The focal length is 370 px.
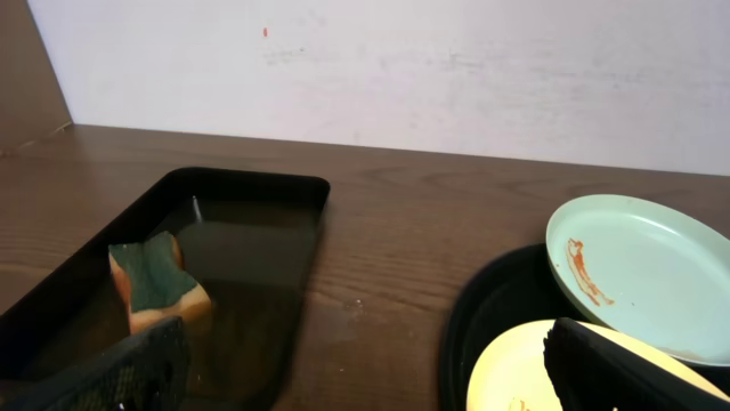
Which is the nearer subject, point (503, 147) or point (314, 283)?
point (314, 283)

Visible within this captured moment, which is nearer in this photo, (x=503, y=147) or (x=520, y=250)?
(x=520, y=250)

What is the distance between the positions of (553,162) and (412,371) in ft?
1.565

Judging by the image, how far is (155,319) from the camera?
0.278 meters

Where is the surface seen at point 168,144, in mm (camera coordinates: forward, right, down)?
(591, -321, -99)

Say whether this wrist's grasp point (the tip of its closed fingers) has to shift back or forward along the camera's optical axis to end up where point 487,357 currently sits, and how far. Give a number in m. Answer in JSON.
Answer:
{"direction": "forward", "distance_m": 0.169}

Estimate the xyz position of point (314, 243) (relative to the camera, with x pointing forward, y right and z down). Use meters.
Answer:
(0.370, -0.054, 0.037)

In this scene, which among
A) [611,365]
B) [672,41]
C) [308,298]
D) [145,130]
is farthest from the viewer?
[145,130]

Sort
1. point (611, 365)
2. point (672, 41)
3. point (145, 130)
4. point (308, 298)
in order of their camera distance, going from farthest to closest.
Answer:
point (145, 130)
point (672, 41)
point (308, 298)
point (611, 365)

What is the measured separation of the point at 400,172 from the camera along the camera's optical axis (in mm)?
546

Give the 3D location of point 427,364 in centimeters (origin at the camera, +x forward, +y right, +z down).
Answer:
(27.5, 4.4, 11.8)

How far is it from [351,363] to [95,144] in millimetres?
557

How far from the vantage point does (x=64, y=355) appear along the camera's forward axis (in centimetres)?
26.2

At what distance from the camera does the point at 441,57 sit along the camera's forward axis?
0.528m

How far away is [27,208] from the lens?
1.372 ft

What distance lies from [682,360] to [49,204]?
2.087ft

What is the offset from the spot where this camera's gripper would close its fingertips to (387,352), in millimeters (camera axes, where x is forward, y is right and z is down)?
(188, 16, 78)

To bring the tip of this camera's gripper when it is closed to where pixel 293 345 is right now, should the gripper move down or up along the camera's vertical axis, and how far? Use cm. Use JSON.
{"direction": "down", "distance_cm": 7.3}

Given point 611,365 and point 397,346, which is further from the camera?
point 397,346

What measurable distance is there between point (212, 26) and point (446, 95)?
359 mm

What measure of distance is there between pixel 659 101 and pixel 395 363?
573 mm

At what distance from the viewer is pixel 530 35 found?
1.662 ft

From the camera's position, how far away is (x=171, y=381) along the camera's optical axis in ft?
0.301

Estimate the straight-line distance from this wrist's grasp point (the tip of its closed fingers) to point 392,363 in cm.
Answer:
19.9

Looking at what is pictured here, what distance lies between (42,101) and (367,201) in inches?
21.66

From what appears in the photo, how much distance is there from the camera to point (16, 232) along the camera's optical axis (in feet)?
1.251

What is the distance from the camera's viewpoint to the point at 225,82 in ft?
1.908
